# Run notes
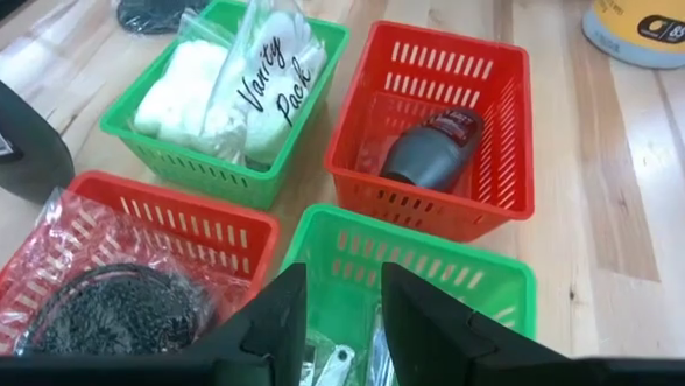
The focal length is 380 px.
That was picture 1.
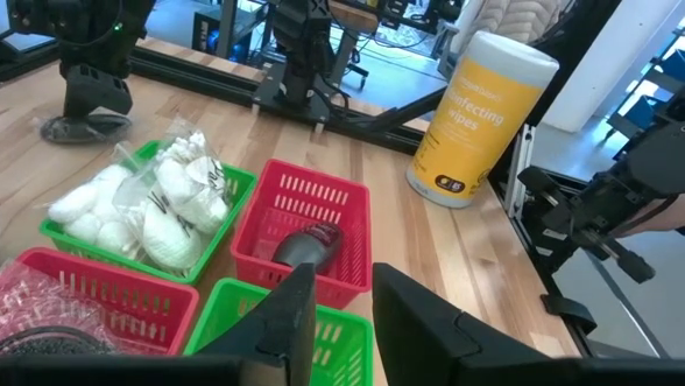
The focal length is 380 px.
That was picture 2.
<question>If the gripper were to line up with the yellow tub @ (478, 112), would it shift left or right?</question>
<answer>right</answer>
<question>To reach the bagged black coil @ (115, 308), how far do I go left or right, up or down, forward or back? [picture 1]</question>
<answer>left by 10.4 centimeters, down by 4.7 centimeters, forward by 5.4 centimeters</answer>
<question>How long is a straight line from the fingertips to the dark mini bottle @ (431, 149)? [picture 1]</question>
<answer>~14.9 centimeters</answer>
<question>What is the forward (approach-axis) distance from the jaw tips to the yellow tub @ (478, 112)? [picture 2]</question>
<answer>~37.6 centimeters</answer>
